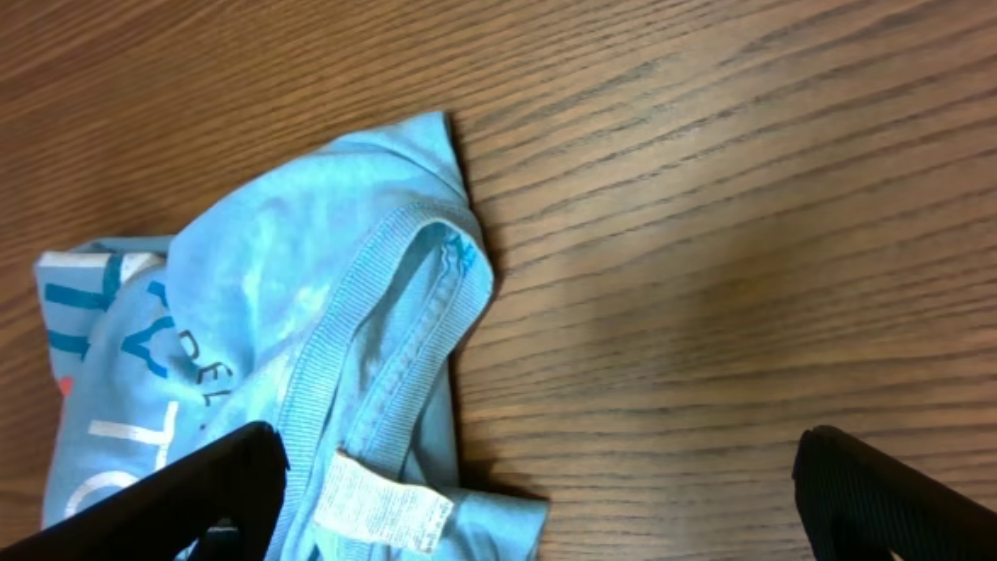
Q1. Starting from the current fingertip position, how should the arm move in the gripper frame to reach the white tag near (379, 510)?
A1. left 6 cm, then down 10 cm, then forward 7 cm

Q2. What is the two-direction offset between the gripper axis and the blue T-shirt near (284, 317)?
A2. left 10 cm, then down 4 cm

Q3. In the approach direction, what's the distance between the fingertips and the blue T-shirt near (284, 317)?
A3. 12 cm

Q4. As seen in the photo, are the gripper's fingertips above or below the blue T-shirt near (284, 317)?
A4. below

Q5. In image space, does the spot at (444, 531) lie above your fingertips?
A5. no

